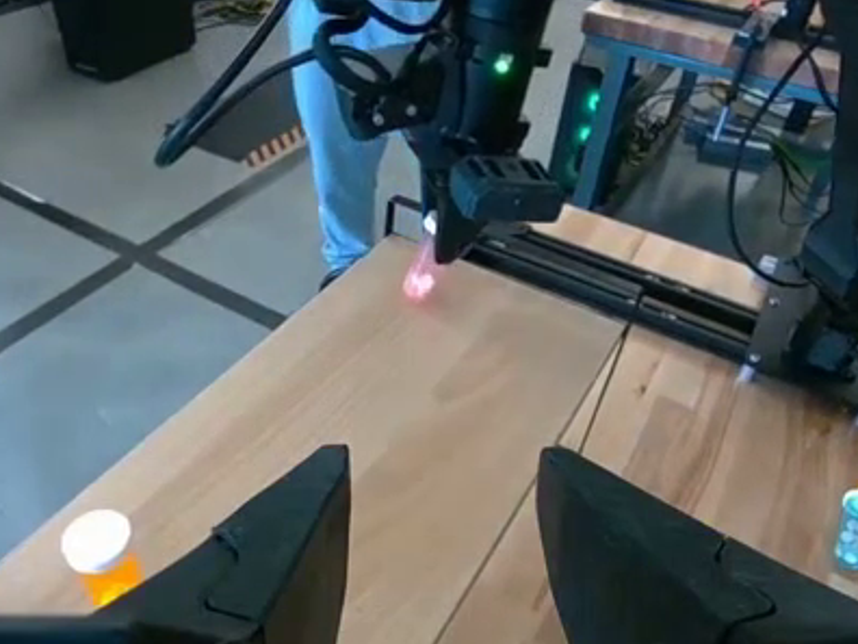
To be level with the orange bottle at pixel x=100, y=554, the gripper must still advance 13.7 cm.
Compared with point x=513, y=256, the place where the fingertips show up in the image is lower.
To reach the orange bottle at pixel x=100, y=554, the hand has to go left.
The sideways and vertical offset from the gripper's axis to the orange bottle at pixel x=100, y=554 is 12.6 cm left and 11.1 cm down.
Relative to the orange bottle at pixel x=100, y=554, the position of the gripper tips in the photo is higher.
